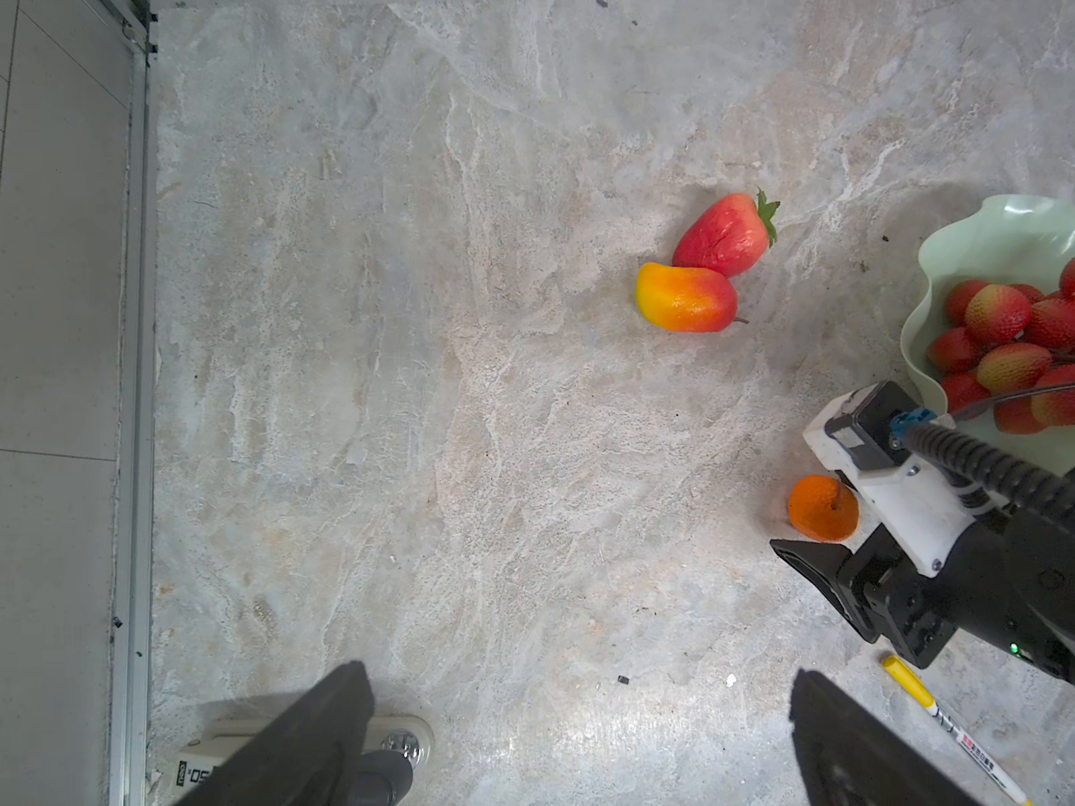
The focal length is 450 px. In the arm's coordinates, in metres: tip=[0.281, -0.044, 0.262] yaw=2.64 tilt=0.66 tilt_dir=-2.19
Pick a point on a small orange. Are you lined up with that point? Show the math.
Small orange: pixel (823, 508)
Going straight down, the gripper lands at: (550, 557)
Gap right in the image ≈ 0.213 m
Gap up in the image ≈ 0.034 m
Image right, in the arm's axes = (cos(yaw), sin(yaw)) = (cos(2.64), sin(2.64)) = (-0.877, 0.481)
Image up, in the arm's axes = (-sin(yaw), cos(yaw)) = (-0.481, -0.877)
Move = gap right × image right + gap up × image up = 0.213 × (-0.877, 0.481) + 0.034 × (-0.481, -0.877) = (-0.203, 0.073) m
Target = tip + move = (0.281, -0.044) + (-0.203, 0.073) = (0.078, 0.029) m
Distance to move = √((-0.203)² + 0.073²) = 0.216 m
Lined up (within 0.02 m)? 0.216 ≥ 0.02, so no
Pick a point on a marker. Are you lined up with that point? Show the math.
Marker: pixel (930, 706)
Going straight down, the gripper lands at: (550, 557)
Gap right in the image ≈ 0.300 m
Gap up in the image ≈ -0.109 m
Image right, in the arm's axes = (cos(yaw), sin(yaw)) = (cos(2.64), sin(2.64)) = (-0.877, 0.481)
Image up, in the arm's axes = (-sin(yaw), cos(yaw)) = (-0.481, -0.877)
Move = gap right × image right + gap up × image up = 0.300 × (-0.877, 0.481) + (-0.109) × (-0.481, -0.877) = (-0.211, 0.240) m
Target = tip + move = (0.281, -0.044) + (-0.211, 0.240) = (0.070, 0.196) m
Distance to move = √((-0.211)² + 0.240²) = 0.320 m
Lined up (within 0.02 m)? 0.320 ≥ 0.02, so no
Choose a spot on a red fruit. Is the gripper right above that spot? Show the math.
Red fruit: pixel (729, 239)
Going straight down, the gripper lands at: (550, 557)
Gap right in the image ≈ 0.138 m
Gap up in the image ≈ 0.229 m
Image right, in the arm's axes = (cos(yaw), sin(yaw)) = (cos(2.64), sin(2.64)) = (-0.877, 0.481)
Image up, in the arm's axes = (-sin(yaw), cos(yaw)) = (-0.481, -0.877)
Move = gap right × image right + gap up × image up = 0.138 × (-0.877, 0.481) + 0.229 × (-0.481, -0.877) = (-0.231, -0.134) m
Target = tip + move = (0.281, -0.044) + (-0.231, -0.134) = (0.050, -0.178) m
Distance to move = √((-0.231)² + (-0.134)²) = 0.267 m
Lined up (within 0.02 m)? 0.267 ≥ 0.02, so no
